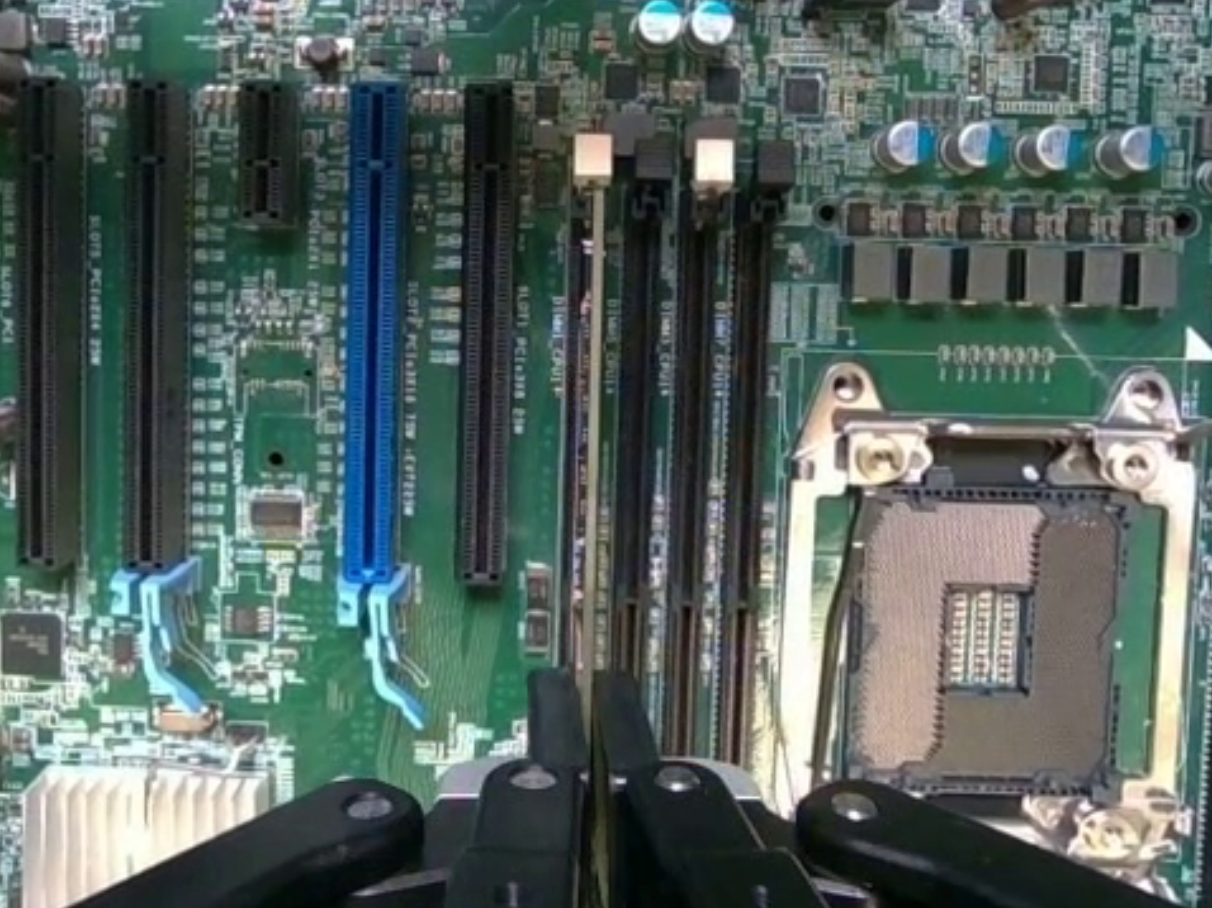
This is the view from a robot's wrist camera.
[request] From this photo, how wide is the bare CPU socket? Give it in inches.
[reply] 1.9in.
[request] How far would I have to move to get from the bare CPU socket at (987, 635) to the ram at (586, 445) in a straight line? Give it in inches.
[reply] 3.3in.
